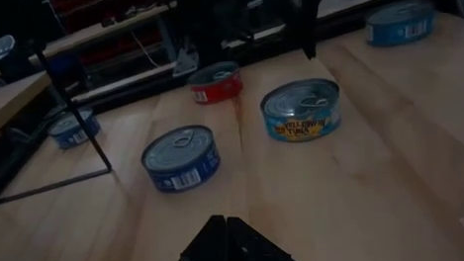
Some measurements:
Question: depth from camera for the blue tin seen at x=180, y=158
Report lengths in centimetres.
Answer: 33.5 cm.

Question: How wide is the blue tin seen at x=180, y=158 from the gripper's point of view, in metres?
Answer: 0.078 m.

